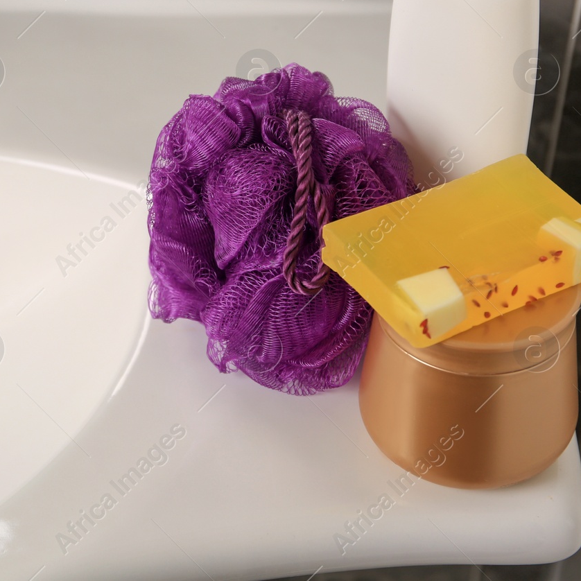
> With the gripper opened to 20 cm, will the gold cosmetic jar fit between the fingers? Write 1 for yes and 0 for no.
1
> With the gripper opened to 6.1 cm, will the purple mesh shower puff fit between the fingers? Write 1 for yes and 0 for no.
0
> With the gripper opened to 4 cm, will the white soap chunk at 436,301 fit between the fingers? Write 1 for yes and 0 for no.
1
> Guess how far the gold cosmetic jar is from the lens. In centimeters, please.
~53.3 cm
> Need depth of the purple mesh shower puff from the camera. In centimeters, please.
~56.1 cm
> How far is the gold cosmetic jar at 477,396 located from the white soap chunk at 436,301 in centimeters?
~5.0 cm
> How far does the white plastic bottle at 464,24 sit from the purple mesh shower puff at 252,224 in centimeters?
~12.2 cm
